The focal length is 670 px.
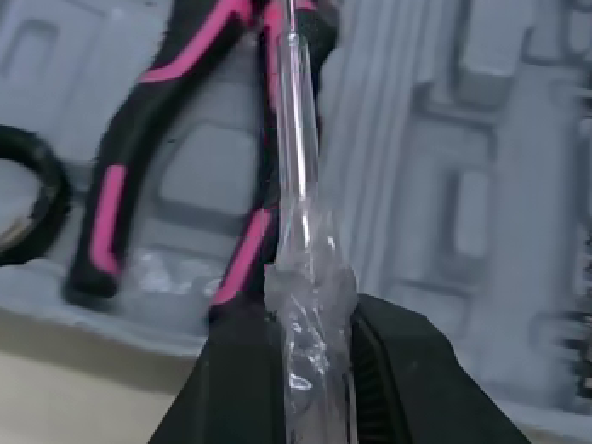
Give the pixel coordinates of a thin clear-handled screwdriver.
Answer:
[300, 181]

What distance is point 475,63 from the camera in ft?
0.621

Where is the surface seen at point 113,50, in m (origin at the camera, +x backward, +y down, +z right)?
(-0.194, -0.050, -0.053)

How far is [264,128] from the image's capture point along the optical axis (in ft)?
0.603

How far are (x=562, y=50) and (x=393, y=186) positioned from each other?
0.072m

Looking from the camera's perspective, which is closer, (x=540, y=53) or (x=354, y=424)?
(x=354, y=424)

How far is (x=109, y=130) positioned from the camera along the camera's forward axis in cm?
17.4

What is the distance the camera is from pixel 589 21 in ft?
0.667

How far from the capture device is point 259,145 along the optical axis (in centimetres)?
18.2

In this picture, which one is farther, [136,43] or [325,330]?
[136,43]

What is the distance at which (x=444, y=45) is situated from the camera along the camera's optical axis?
197 mm

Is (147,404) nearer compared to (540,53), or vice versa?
(147,404)

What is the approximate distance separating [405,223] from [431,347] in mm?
96

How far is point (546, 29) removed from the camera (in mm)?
204

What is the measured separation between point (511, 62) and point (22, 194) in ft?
0.454

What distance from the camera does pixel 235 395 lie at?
70mm

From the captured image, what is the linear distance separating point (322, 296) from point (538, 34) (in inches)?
5.57

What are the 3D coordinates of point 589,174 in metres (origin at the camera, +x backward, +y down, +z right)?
(-0.181, -0.012, 0.078)
